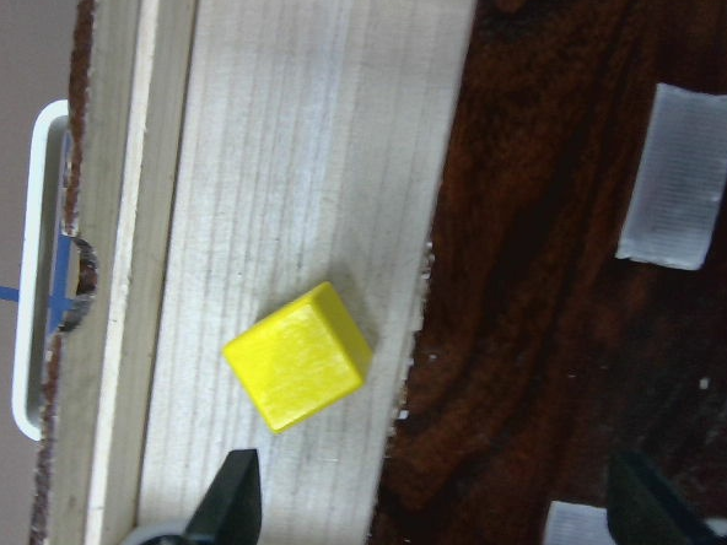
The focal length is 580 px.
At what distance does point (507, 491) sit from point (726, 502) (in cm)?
8.8

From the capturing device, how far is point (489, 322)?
0.690ft

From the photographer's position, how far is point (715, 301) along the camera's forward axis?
0.209m

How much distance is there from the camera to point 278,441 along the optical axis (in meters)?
0.312

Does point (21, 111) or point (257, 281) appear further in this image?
point (21, 111)

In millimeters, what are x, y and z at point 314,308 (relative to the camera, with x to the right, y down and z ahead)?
(-21, 16, 256)

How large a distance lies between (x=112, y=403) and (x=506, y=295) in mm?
192

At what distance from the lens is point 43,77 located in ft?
1.370

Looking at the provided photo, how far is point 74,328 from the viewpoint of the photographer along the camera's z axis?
24.7 centimetres

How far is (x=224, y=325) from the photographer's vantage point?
0.306 metres

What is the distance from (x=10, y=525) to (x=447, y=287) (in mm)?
469

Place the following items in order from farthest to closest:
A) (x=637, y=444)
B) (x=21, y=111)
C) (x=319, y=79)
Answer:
(x=21, y=111) → (x=319, y=79) → (x=637, y=444)

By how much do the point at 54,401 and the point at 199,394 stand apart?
8.1 cm

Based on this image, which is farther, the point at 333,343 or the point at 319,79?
the point at 319,79

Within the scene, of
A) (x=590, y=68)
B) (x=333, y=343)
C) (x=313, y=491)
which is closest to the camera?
(x=590, y=68)

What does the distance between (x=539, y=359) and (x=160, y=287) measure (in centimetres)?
19.5

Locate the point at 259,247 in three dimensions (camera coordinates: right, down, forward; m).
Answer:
(-0.054, -0.013, 0.300)

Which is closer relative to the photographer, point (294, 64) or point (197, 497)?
point (294, 64)

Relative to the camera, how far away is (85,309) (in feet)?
0.833

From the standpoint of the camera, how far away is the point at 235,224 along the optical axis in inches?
11.77

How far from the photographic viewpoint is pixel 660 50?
19.3 centimetres

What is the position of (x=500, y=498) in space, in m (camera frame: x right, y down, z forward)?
(0.054, 0.089, 0.222)

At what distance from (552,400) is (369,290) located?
0.113m
